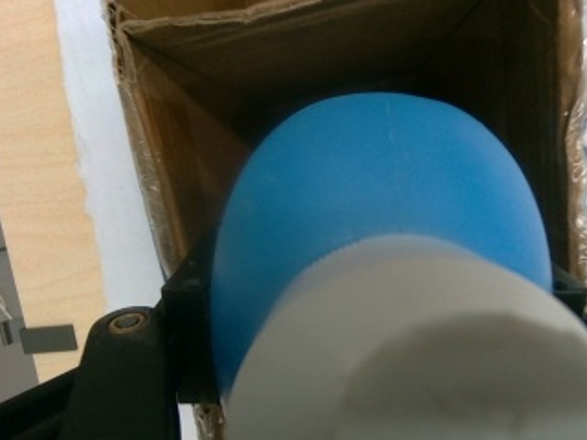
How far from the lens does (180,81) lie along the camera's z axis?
11.6 centimetres

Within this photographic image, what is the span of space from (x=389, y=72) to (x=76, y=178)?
232 mm

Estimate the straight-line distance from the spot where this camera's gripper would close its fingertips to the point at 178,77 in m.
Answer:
0.068

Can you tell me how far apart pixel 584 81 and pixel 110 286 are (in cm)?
29.2

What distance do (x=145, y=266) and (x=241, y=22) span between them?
0.224 m

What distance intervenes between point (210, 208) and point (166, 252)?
27 millimetres

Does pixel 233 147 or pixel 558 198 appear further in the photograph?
pixel 233 147

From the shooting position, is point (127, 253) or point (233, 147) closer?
point (233, 147)

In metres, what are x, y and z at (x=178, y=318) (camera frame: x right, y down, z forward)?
(-0.024, 0.020, 0.084)

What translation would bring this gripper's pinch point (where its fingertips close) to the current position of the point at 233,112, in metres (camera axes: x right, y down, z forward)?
(-0.041, -0.053, 0.056)

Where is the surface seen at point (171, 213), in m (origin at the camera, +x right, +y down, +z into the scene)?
(-0.030, -0.002, 0.100)

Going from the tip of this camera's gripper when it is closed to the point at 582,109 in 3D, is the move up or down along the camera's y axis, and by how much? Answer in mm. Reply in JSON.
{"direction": "up", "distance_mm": 31}

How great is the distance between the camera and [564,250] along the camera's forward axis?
0.081 meters

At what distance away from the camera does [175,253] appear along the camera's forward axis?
0.095 metres

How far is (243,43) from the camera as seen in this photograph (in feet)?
0.347

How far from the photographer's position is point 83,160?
27.5 cm

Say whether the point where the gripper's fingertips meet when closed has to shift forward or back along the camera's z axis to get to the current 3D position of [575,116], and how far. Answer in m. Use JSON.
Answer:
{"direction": "back", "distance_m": 0.032}

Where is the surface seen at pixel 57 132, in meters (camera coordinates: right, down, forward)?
(-0.168, -0.062, 0.293)

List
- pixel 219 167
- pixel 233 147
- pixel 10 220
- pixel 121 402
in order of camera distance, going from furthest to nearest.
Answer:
pixel 10 220
pixel 233 147
pixel 219 167
pixel 121 402

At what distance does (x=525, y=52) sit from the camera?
0.305 ft

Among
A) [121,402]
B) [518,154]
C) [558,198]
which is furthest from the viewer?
[518,154]

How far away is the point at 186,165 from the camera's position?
0.367 ft

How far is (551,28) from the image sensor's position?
0.269 ft

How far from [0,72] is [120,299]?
0.183 metres

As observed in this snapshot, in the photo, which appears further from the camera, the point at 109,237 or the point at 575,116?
the point at 109,237

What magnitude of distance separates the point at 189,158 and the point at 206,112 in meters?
0.027

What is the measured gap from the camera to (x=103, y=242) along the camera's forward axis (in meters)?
0.283
